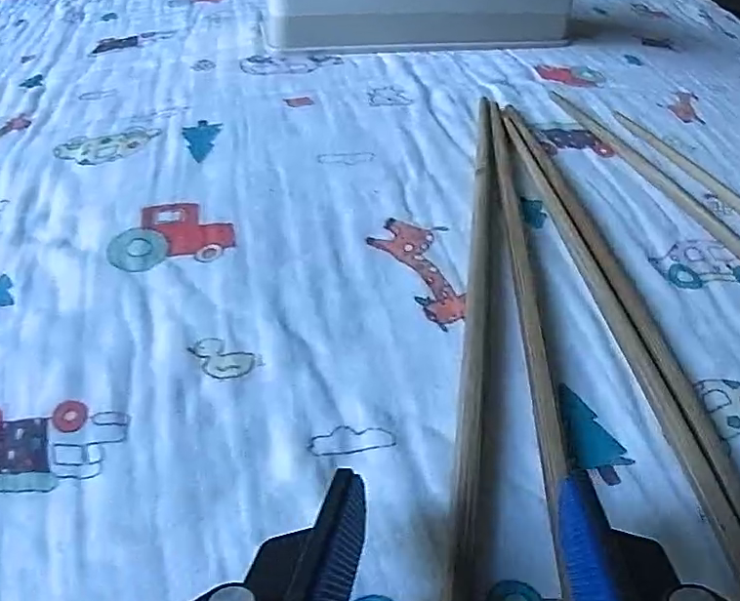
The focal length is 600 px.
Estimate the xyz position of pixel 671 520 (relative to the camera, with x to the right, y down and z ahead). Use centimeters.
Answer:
(7.7, 5.7, 13.4)

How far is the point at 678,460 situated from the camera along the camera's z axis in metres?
0.147

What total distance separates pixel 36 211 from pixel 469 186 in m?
0.174

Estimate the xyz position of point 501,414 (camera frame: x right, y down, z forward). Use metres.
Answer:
(0.035, 0.031, 0.158)

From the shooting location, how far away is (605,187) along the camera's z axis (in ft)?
0.766

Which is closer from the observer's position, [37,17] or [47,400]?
[47,400]

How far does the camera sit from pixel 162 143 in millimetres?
247

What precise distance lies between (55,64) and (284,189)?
0.220 m

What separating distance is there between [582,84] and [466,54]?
0.069 meters

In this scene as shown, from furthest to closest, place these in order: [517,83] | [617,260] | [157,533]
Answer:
[517,83]
[617,260]
[157,533]

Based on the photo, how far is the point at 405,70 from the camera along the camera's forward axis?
11.86 inches

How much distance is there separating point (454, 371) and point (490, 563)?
57 mm

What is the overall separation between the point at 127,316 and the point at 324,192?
3.39 inches

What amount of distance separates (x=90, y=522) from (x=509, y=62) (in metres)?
0.306

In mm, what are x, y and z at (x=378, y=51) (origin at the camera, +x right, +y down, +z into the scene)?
(1, -141, 320)

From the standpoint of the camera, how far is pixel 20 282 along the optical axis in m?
0.188

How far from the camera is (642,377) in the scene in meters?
0.164

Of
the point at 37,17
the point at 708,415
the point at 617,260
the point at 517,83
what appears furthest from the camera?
the point at 37,17

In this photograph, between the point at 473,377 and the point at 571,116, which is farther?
the point at 571,116

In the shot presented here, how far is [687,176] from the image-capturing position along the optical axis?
24.8 centimetres

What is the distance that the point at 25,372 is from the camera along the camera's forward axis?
0.162m

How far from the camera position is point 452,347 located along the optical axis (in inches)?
6.87

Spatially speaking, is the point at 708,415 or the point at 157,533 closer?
the point at 157,533
